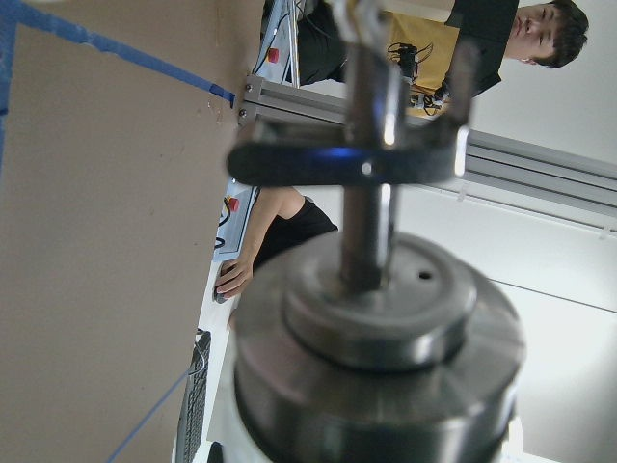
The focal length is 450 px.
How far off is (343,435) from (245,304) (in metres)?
0.055

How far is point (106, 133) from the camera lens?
31.0cm

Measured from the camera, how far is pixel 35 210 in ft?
0.852

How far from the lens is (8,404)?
0.281 metres

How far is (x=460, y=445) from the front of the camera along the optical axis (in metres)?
0.118

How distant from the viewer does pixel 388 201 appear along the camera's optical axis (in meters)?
0.131

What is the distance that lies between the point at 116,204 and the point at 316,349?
0.891ft

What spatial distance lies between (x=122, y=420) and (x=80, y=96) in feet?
1.156

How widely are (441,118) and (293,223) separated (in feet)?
4.333

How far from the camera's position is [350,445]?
0.116 meters

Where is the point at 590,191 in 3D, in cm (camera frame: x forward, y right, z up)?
(53.3, 33.6, 4.6)

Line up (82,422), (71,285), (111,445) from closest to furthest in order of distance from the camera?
(71,285), (82,422), (111,445)

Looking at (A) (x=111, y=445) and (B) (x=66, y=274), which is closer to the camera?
(B) (x=66, y=274)

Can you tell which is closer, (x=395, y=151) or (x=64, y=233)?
(x=395, y=151)

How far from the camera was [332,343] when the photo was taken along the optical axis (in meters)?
0.127

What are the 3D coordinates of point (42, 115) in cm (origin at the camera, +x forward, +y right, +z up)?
(24.7, -14.8, 6.4)

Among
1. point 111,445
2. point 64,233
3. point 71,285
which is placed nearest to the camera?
point 64,233

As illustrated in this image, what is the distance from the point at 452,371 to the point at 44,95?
0.248m

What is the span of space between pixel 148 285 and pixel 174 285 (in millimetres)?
72

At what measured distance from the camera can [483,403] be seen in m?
0.121

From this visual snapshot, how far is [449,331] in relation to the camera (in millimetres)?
128

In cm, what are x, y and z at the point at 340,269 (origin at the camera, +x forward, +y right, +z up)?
(14.2, 1.0, -1.3)

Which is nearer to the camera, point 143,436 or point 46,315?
point 46,315
